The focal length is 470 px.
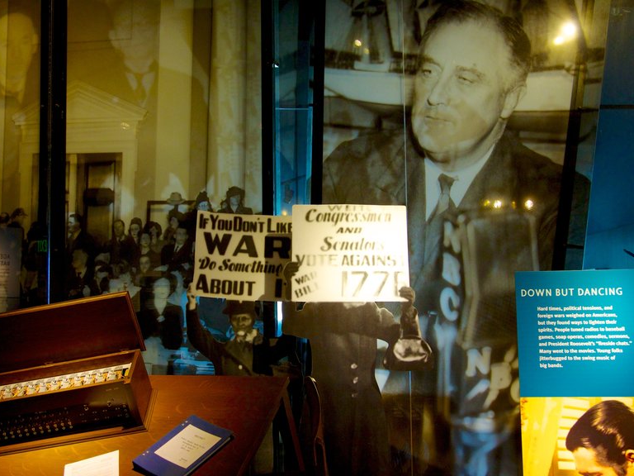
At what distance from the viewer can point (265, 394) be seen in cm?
223

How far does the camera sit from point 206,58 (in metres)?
3.17

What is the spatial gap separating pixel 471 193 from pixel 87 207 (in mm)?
2600

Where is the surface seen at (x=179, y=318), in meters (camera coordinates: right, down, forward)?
(-0.94, 0.55, 3.18)

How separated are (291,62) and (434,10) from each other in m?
0.99

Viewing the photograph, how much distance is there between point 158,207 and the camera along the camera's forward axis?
125 inches

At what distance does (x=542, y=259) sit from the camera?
3.06 meters

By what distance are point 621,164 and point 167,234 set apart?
2936mm

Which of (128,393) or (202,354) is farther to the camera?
(202,354)

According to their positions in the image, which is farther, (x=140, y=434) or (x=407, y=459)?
(x=407, y=459)

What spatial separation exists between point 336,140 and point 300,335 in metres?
1.30

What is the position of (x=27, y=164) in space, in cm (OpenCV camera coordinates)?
(-202, -52, 325)

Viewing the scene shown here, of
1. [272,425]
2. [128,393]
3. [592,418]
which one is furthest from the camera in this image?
[272,425]

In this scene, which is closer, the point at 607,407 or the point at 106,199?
the point at 607,407

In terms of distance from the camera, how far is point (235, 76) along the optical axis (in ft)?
10.3

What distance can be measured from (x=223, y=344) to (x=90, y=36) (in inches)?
90.8

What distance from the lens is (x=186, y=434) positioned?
1.82 meters

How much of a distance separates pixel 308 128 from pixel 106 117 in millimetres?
1397

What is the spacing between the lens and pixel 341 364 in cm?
301

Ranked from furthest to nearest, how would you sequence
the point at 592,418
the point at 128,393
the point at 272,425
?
the point at 272,425
the point at 592,418
the point at 128,393

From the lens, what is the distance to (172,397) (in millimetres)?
2198

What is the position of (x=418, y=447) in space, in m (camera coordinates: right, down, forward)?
(0.65, 1.35, 3.06)

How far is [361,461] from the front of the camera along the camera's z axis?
9.84 ft
